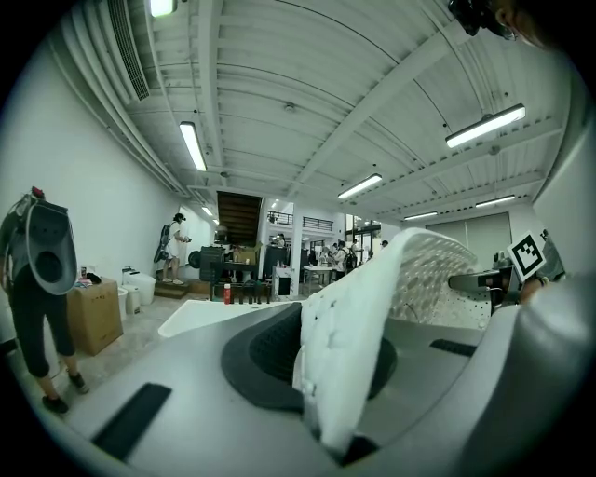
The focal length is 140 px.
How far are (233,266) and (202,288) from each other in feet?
3.341

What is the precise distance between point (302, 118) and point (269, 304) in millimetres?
2296

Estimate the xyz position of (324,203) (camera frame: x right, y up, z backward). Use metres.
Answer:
(0.757, 1.029, -4.216)

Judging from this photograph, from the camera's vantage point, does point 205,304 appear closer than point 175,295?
Yes

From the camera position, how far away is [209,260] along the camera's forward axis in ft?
9.697

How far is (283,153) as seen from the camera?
87.70 inches

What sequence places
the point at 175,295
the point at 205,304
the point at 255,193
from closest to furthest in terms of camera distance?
the point at 205,304 → the point at 175,295 → the point at 255,193

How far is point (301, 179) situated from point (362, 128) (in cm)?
154.7

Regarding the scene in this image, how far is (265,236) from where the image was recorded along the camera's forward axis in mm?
3712

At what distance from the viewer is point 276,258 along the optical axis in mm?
3645

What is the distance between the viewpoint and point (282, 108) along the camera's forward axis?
134.1 centimetres

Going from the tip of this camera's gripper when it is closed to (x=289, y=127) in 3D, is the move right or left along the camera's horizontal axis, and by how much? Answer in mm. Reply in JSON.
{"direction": "left", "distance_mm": 155}

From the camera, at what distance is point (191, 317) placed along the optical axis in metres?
0.898

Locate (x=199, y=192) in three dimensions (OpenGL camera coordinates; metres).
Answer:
(-2.742, 1.225, -3.291)

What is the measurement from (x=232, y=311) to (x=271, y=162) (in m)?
2.526

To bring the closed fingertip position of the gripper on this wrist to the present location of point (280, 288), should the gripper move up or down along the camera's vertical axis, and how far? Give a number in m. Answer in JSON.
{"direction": "down", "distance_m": 1.090}

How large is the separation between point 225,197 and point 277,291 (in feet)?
9.483

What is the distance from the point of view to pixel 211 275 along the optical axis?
2.525 m

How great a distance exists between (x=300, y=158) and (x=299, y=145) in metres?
0.338

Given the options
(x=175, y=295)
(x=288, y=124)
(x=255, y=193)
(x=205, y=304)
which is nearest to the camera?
(x=205, y=304)

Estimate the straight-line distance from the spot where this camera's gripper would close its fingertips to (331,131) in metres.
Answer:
2.226

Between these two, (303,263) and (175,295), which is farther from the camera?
(303,263)

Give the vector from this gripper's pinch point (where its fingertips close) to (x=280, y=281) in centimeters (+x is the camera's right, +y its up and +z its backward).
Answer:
(-43.1, -94.4, -291.5)

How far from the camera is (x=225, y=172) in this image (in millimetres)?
2253

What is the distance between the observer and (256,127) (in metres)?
1.636

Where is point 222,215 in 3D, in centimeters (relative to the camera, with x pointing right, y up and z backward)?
(-242.4, 66.7, -404.2)

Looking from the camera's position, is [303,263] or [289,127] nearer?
[289,127]
